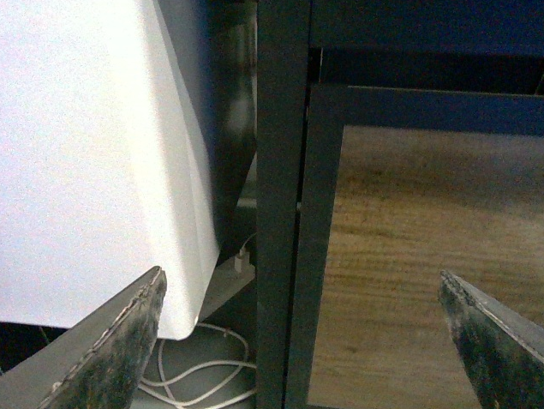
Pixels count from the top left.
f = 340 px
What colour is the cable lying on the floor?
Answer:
White
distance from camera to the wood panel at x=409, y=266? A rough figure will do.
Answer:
I'd say 324 millimeters.
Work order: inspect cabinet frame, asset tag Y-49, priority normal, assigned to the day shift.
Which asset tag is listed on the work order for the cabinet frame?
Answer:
The asset tag listed is Y-49.
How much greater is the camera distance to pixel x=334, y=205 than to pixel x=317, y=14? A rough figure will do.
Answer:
About 86 millimeters further away.
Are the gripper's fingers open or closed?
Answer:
Open
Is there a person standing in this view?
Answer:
No, there is no person in view.
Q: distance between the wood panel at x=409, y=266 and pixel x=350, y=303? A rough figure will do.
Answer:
Looks like 73 millimeters.
